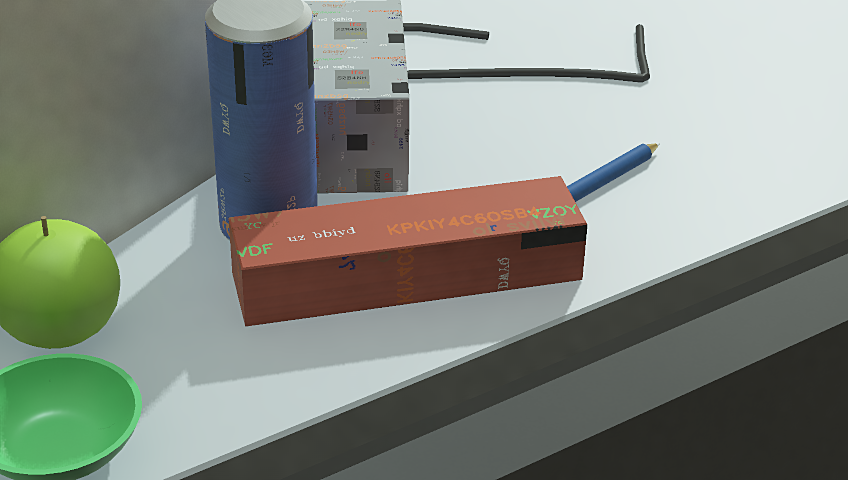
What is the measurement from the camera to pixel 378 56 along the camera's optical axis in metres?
0.919

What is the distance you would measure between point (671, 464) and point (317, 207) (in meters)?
0.470

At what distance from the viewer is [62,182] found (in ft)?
2.726

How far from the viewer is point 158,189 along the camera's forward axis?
89.5cm

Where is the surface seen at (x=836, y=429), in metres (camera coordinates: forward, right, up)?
(0.429, 0.108, -0.049)

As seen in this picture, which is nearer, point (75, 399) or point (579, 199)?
point (75, 399)

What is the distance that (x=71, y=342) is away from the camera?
791 millimetres

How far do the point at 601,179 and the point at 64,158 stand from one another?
0.296 m

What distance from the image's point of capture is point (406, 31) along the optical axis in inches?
42.04

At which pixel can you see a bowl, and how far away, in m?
(64, 416), 0.763 m

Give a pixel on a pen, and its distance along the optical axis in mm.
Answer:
[611, 170], 926 mm

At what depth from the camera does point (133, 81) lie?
846 millimetres

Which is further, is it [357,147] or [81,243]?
[357,147]

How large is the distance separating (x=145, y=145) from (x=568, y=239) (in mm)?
230

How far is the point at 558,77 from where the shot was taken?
102.5cm

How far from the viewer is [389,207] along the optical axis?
84.5cm

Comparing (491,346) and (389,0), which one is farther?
(389,0)

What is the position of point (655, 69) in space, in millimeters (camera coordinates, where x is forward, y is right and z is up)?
(1035, 146, 107)

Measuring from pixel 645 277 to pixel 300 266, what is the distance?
185 millimetres
